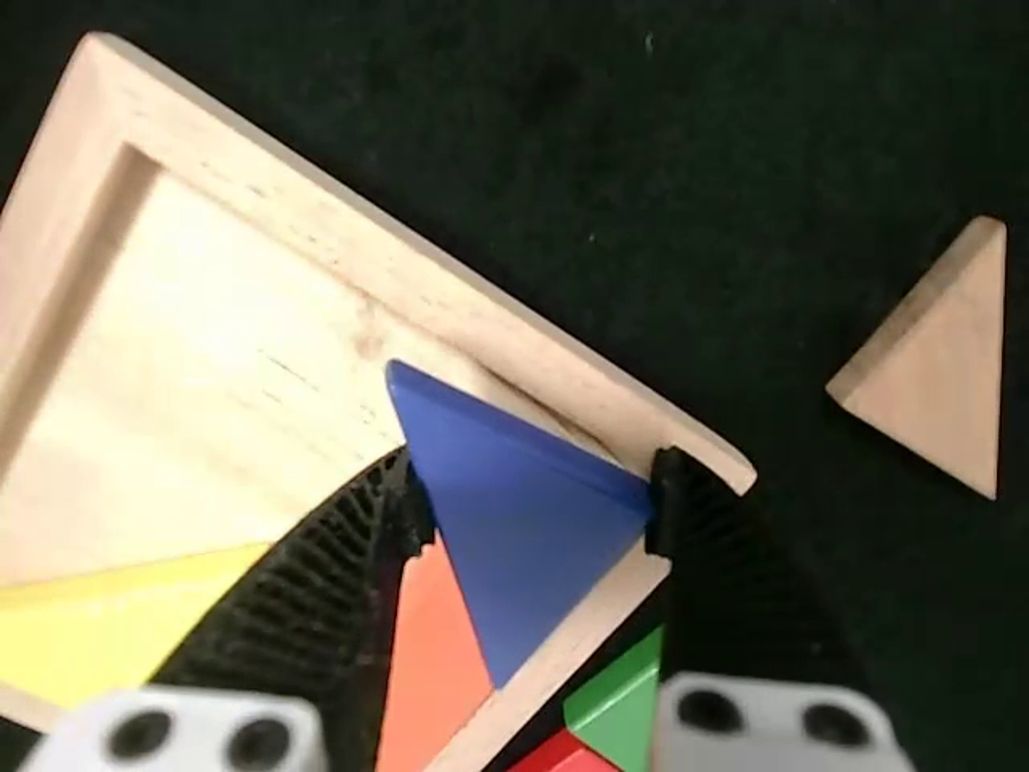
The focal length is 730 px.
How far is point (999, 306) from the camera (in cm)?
11.3
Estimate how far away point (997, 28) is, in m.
0.107
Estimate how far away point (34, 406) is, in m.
0.126
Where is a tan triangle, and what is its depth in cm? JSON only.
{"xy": [923, 378], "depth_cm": 11.8}
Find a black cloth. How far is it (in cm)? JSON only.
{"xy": [713, 184], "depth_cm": 11.6}
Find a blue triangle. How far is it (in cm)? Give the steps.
Location: (537, 515)
Edges: (439, 526), (610, 464)
Size in pixels = sqrt((610 - 439)^2 + (526 - 464)^2) = 182 px
Actual size ≈ 3.0 cm
Distance from the camera = focal length * actual size / size in pixels = 730 * 3.0 / 182 = 12.0 cm
